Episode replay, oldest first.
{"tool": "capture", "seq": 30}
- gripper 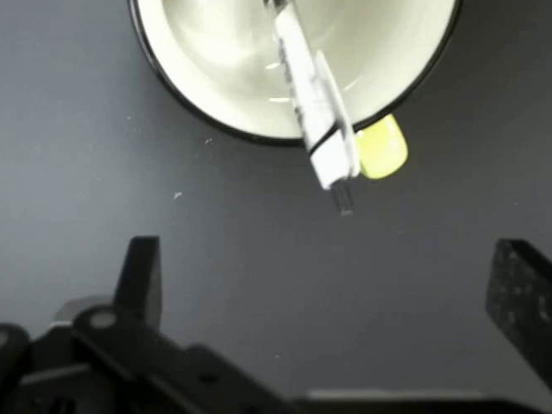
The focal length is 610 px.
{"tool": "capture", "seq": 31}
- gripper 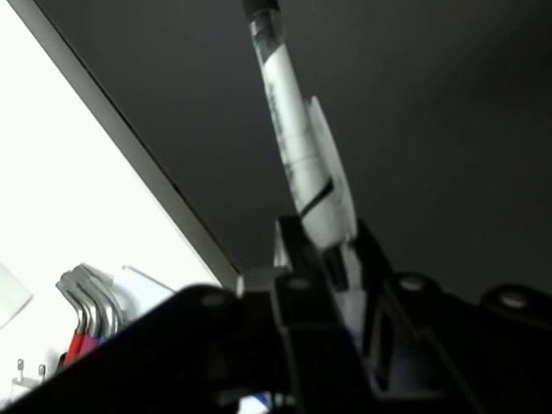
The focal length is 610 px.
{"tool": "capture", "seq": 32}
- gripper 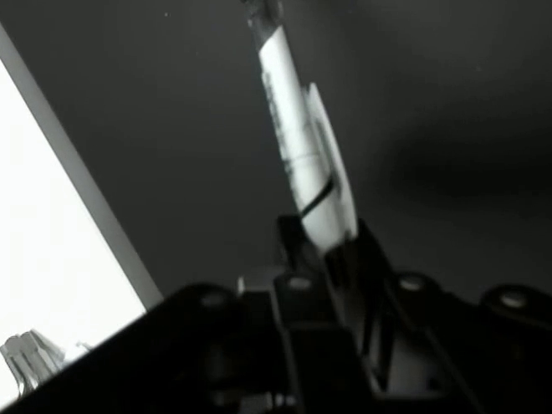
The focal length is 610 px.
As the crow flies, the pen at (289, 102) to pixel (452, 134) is 2.9 in.
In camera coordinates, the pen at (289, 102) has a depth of 6.3 in.
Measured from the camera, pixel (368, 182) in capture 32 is 9.0 in away.
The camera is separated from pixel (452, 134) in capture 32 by 8.3 in.
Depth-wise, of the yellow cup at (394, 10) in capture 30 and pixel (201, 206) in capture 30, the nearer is the yellow cup at (394, 10) in capture 30.
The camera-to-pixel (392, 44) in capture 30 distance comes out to 7.7 in.
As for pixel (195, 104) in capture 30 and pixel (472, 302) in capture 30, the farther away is pixel (472, 302) in capture 30.
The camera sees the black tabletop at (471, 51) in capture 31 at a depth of 10.7 in.
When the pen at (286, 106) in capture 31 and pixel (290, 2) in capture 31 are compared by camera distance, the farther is pixel (290, 2) in capture 31.
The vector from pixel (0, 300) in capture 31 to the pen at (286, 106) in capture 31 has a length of 14.2 in.
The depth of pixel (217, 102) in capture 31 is 12.5 in.
